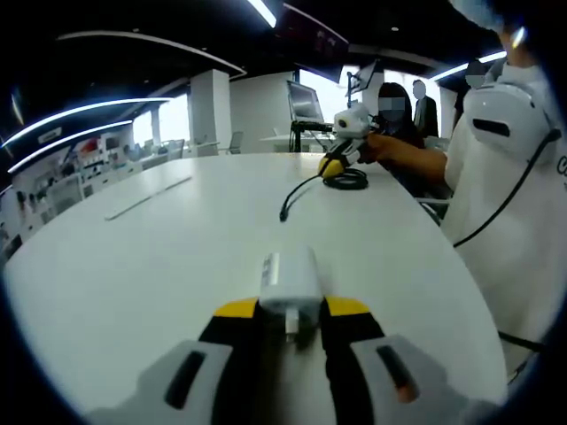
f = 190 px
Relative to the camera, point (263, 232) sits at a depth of 22cm.
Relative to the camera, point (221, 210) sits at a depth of 28cm.
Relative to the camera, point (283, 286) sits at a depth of 10cm.
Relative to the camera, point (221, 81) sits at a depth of 353cm.
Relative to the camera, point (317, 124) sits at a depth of 90cm.
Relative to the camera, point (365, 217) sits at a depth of 24cm.
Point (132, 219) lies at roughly 26cm from the camera.
